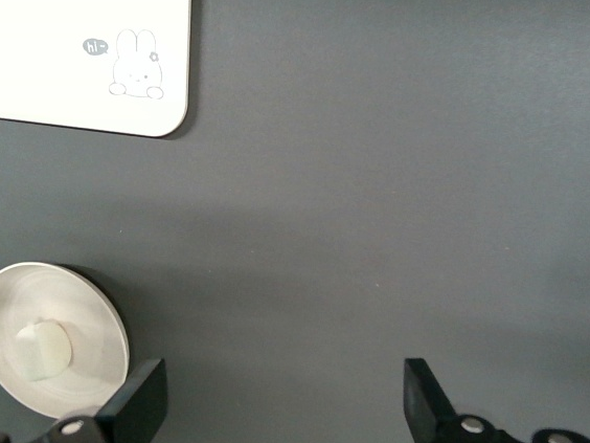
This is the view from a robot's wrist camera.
Prompt: Where along the depth axis is the surface at x=286, y=241, counting from the camera?
Response: Approx. 16.3 in

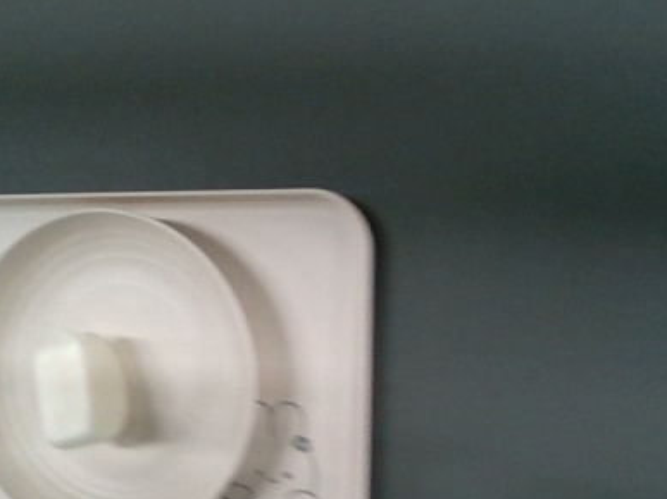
Prompt: Where along the depth axis is the surface at x=643, y=489, counting from the camera?
Response: Approx. 13.3 in

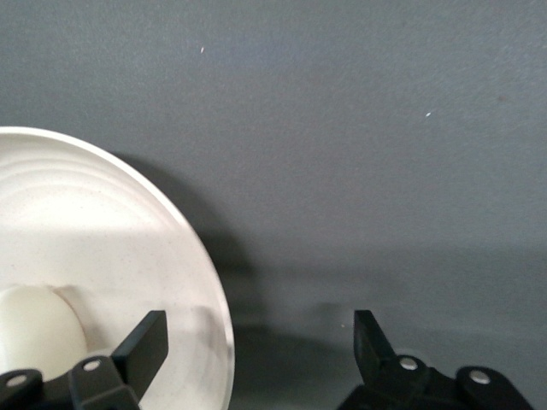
Prompt: Where along the depth axis is the surface at x=70, y=383, counting from the camera?
Response: Approx. 4.0 in

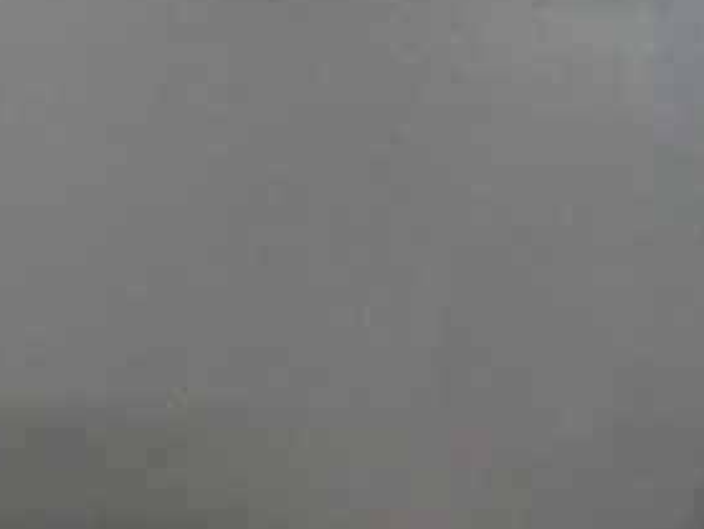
Prompt: Where along the depth axis is the surface at x=573, y=153, counting from the camera?
Response: Approx. 21.4 in

